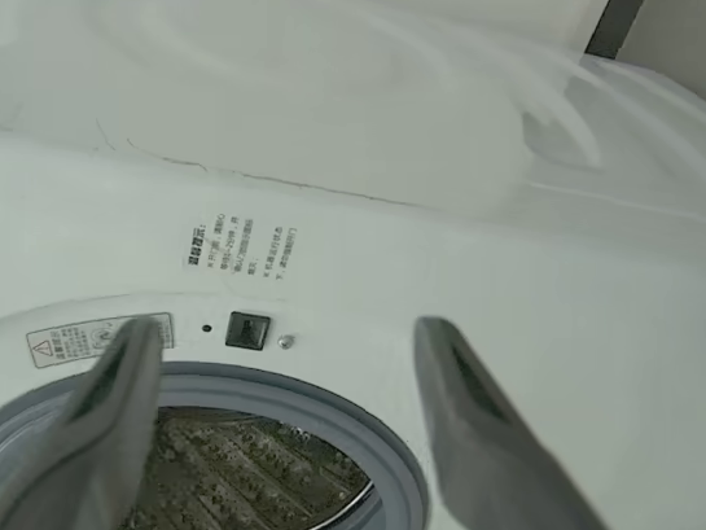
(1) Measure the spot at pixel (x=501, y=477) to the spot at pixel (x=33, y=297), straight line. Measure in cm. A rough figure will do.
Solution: Estimated: 27 centimetres.
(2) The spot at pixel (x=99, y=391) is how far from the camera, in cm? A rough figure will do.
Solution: Around 9 centimetres.
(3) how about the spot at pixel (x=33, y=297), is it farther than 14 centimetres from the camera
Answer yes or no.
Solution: yes
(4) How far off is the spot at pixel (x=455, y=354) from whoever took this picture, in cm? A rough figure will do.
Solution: That's 10 centimetres.
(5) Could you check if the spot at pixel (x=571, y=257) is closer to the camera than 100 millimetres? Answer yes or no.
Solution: no
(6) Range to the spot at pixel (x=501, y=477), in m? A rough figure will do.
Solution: It's roughly 0.08 metres from the lens.
